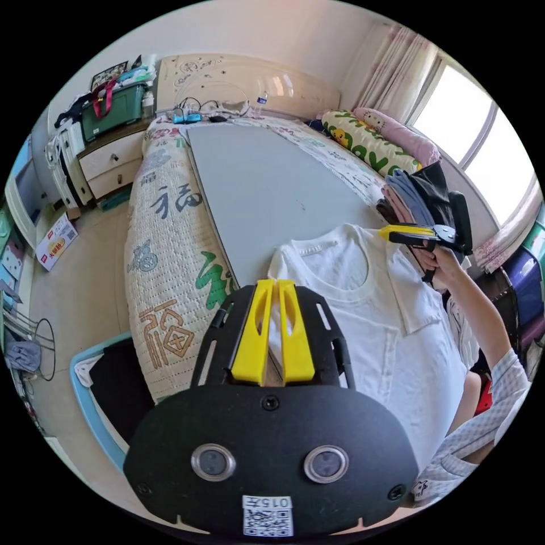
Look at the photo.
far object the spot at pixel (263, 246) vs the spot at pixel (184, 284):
The spot at pixel (263, 246).
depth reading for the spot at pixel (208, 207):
27 cm.
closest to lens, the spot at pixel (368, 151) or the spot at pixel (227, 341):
The spot at pixel (227, 341).
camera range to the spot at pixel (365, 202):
45 cm.
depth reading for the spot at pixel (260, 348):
7 cm.
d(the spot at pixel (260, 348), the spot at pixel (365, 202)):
57 cm.
